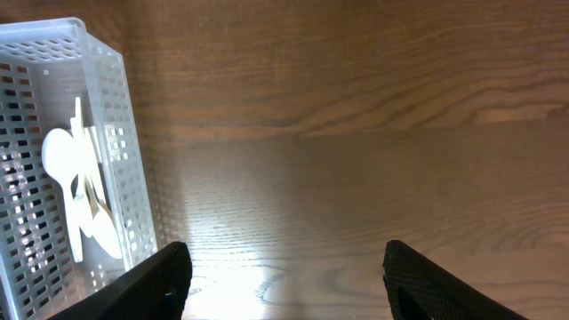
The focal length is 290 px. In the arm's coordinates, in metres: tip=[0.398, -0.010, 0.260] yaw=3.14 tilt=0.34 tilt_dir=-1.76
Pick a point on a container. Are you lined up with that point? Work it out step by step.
Container: pixel (60, 66)
Spot straight below the gripper: (268, 165)
Error right in the picture ≈ -0.245 m
Error up in the picture ≈ 0.118 m
Picture right, in the arm's axes = (cos(yaw), sin(yaw)) = (cos(3.14), sin(3.14)) = (-1.000, 0.002)
Picture up, in the arm's axes = (-sin(yaw), cos(yaw)) = (-0.002, -1.000)
Move = error right × picture right + error up × picture up = -0.245 × (-1.000, 0.002) + 0.118 × (-0.002, -1.000) = (0.245, -0.118) m
New position = tip + move = (0.398, -0.010) + (0.245, -0.118) = (0.643, -0.128) m
Distance to move = √(0.245² + (-0.118)²) = 0.272 m
Lined up (within 0.02 m)? 0.272 ≥ 0.02, so no
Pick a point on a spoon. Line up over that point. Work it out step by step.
Spoon: pixel (60, 160)
Spot straight below the gripper: (268, 165)
Error right in the picture ≈ -0.249 m
Error up in the picture ≈ 0.008 m
Picture right, in the arm's axes = (cos(yaw), sin(yaw)) = (cos(3.14), sin(3.14)) = (-1.000, 0.002)
Picture up, in the arm's axes = (-sin(yaw), cos(yaw)) = (-0.002, -1.000)
Move = error right × picture right + error up × picture up = -0.249 × (-1.000, 0.002) + 0.008 × (-0.002, -1.000) = (0.249, -0.008) m
New position = tip + move = (0.398, -0.010) + (0.249, -0.008) = (0.647, -0.018) m
Distance to move = √(0.249² + (-0.008)²) = 0.249 m
Lined up already (within 0.02 m)? 0.249 ≥ 0.02, so no
